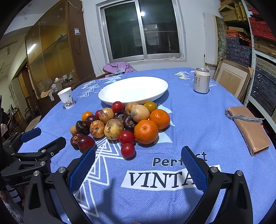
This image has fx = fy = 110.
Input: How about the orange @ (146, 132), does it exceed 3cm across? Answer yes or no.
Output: Yes.
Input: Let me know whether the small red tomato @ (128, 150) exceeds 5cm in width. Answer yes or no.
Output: No.
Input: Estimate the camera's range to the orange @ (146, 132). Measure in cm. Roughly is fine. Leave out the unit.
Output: 19
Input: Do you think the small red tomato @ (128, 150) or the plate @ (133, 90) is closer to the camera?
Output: small red tomato
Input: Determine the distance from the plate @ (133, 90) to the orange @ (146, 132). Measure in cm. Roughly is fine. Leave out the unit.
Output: 27
